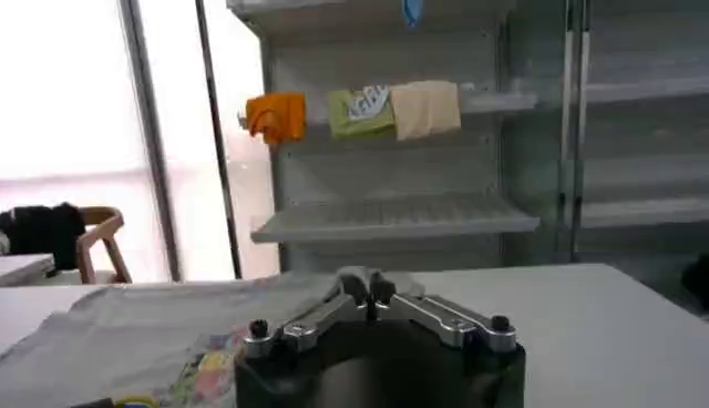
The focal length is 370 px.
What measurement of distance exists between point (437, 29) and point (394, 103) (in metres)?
0.523

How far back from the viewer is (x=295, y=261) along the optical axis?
1579 millimetres

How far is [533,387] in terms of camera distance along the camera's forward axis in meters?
0.339

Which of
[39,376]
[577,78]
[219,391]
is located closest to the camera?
[219,391]

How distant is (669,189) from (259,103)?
1547mm

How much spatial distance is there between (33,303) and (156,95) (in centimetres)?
142.4

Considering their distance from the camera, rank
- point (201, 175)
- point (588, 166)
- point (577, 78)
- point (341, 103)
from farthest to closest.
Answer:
1. point (201, 175)
2. point (588, 166)
3. point (341, 103)
4. point (577, 78)

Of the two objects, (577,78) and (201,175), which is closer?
(577,78)

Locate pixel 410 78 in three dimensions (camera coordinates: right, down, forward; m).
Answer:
(0.203, -0.521, 1.441)

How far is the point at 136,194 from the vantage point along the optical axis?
75.01 inches

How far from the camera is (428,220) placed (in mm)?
1179

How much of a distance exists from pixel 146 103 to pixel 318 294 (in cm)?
168.7

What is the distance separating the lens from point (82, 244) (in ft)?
4.452

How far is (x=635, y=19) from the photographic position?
1286mm

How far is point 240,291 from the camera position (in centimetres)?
60.2

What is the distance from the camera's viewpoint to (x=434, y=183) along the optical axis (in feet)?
4.873

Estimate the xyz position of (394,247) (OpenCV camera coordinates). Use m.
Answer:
(0.149, 0.151, 1.511)

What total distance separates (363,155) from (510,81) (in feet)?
1.979

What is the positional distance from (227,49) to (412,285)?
1.539 meters

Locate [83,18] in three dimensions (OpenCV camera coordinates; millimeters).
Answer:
(-1314, -918, 1734)

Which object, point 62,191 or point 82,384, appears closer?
point 82,384

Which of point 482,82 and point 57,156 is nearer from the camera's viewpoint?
point 482,82

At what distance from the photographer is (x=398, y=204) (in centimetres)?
138.5
